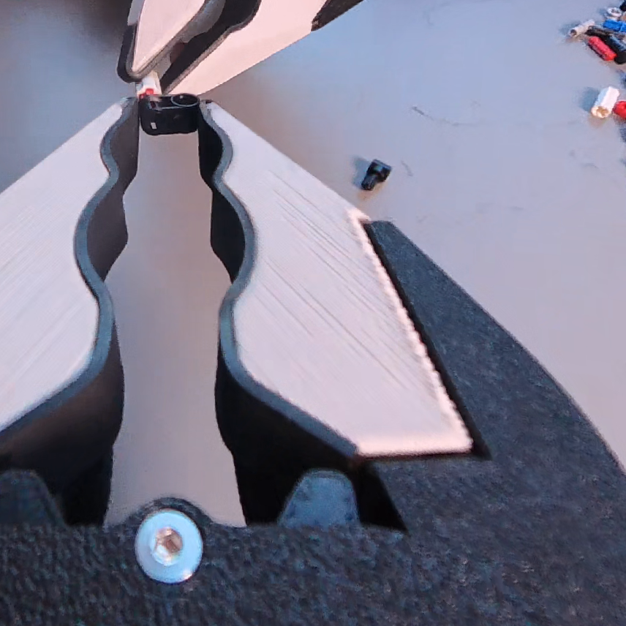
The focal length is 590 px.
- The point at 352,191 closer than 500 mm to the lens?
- Yes.
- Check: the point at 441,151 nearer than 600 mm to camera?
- Yes.
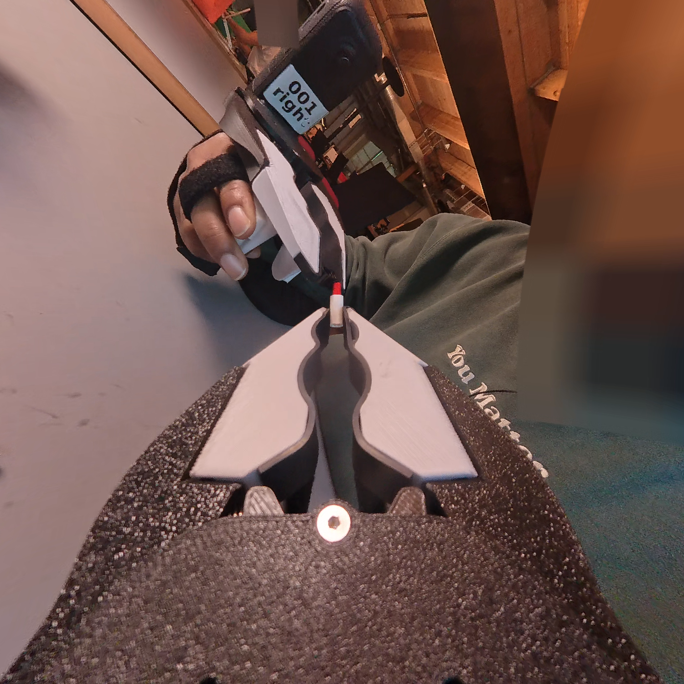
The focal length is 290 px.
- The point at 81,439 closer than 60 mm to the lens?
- No.
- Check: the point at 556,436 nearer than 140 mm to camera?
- No.
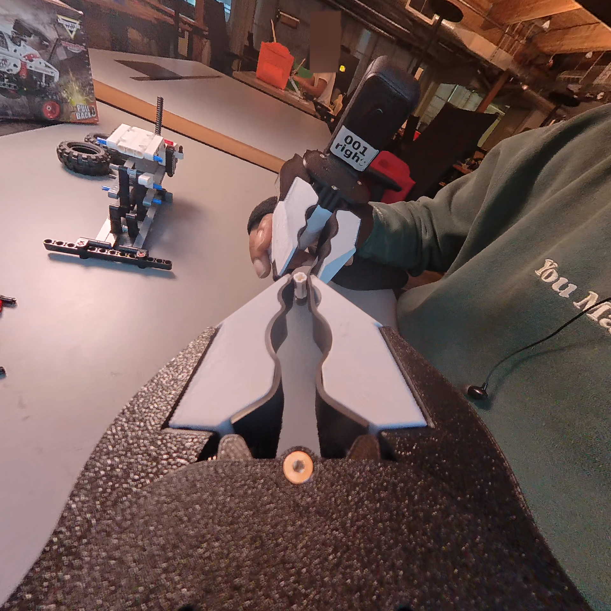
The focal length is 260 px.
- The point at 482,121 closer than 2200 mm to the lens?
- Yes.
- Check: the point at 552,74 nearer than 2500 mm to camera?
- No.
